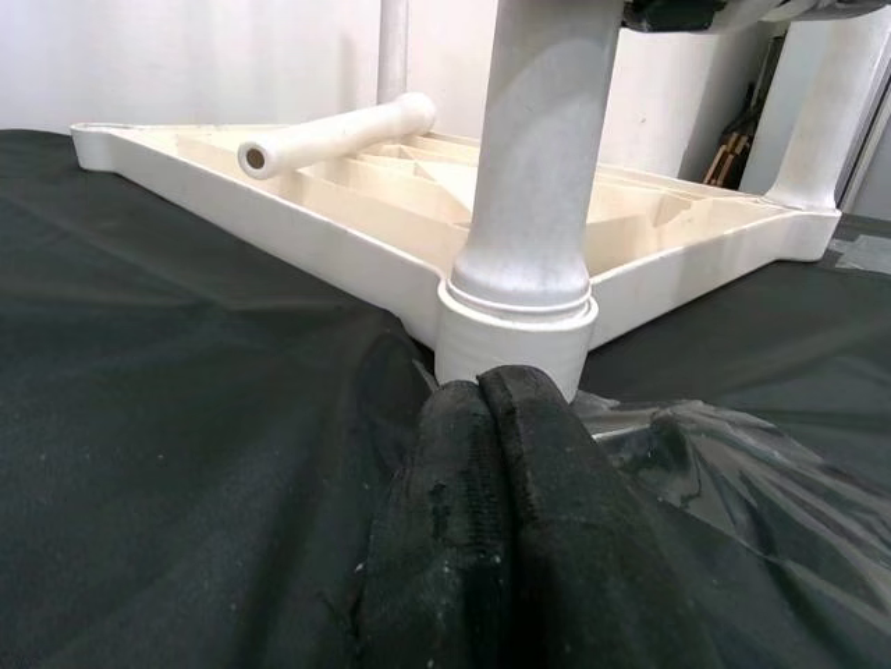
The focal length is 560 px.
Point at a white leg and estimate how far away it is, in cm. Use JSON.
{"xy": [837, 101], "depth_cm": 37.7}
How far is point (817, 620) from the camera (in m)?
0.123
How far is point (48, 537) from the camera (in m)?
0.126
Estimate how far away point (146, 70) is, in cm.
65.4
